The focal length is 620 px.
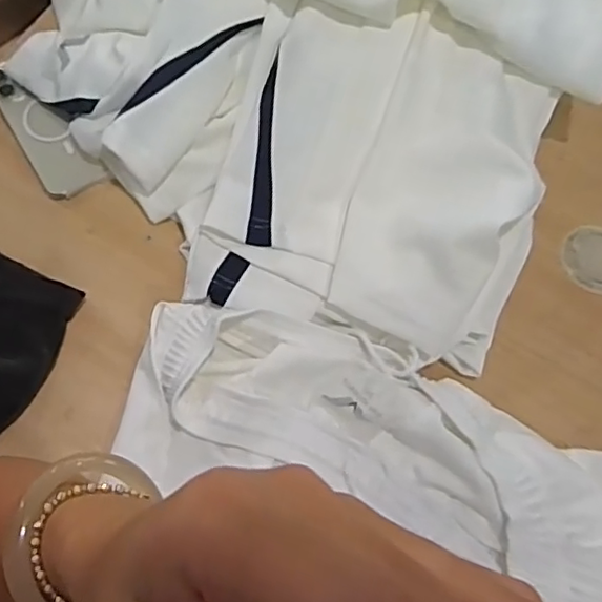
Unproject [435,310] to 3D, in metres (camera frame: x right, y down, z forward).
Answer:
(0.104, 0.007, 0.523)

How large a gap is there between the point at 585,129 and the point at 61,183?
0.528 meters

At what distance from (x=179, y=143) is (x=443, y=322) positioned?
10.81 inches

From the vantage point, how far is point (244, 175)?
1.786 ft

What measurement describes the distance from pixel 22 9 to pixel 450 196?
1.570ft

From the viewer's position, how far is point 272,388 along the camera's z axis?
516mm

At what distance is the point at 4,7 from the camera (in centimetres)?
61.2

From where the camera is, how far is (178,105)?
541 mm

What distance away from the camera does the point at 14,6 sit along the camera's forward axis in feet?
2.016

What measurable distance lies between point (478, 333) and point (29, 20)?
0.552 m

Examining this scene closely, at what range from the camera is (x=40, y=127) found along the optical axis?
56.9cm

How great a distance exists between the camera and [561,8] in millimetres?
583

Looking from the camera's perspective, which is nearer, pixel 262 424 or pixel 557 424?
pixel 262 424

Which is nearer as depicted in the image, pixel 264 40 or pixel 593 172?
pixel 264 40

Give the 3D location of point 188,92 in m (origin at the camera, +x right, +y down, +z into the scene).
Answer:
(-0.102, -0.185, 0.543)

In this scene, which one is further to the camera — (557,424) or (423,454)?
(557,424)

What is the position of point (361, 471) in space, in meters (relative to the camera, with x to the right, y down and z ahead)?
(0.045, 0.136, 0.513)

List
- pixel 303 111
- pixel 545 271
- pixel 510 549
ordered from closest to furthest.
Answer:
1. pixel 510 549
2. pixel 303 111
3. pixel 545 271

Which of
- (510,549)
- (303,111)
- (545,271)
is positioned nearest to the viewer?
(510,549)

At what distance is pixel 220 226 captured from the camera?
1.759 ft

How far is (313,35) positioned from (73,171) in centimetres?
25.1

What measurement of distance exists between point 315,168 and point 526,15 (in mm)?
225

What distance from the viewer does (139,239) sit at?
0.560 meters
